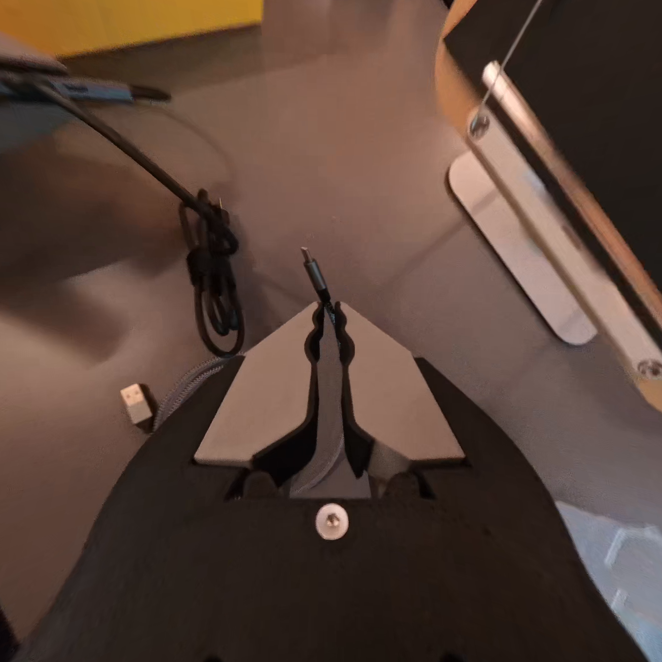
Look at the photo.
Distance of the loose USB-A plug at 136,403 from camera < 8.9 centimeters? No
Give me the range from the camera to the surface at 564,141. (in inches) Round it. Its depth is about 7 inches.
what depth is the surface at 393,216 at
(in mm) Roughly 265 millimeters.
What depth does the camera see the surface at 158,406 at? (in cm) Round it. That's 20 centimeters.
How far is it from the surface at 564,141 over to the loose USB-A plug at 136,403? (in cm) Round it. Looks like 33 centimeters.
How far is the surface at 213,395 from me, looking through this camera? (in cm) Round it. That's 8 centimeters.
